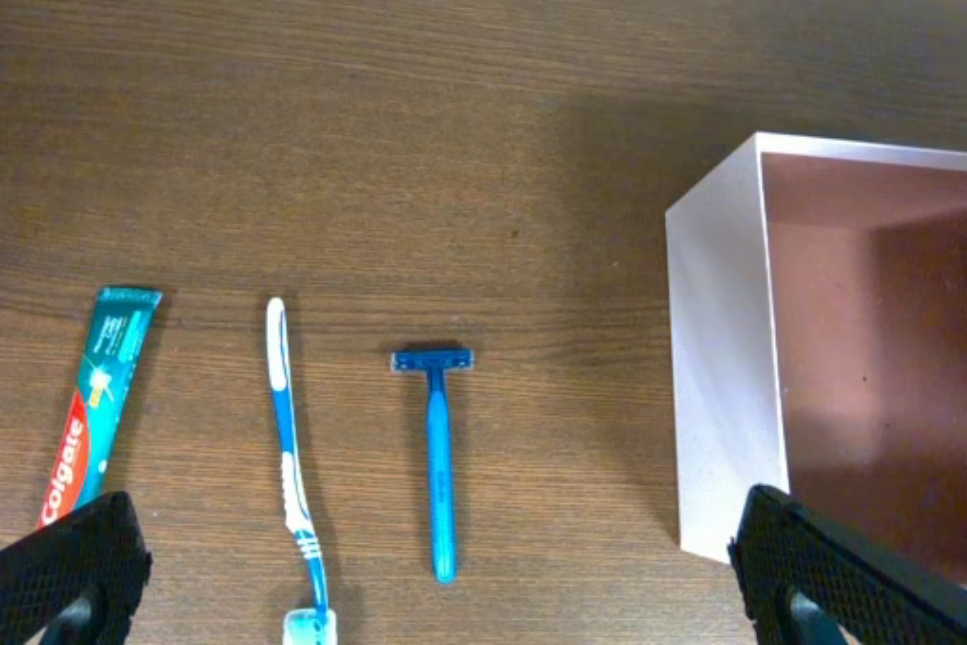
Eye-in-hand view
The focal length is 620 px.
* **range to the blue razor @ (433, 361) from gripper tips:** 22.5 cm
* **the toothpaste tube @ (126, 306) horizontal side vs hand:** left
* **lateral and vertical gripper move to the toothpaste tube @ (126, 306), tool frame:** left 16.2 cm, down 6.6 cm
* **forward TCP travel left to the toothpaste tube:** 20.9 cm
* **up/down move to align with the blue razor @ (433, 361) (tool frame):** down 9.5 cm
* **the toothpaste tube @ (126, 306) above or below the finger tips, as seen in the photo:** above
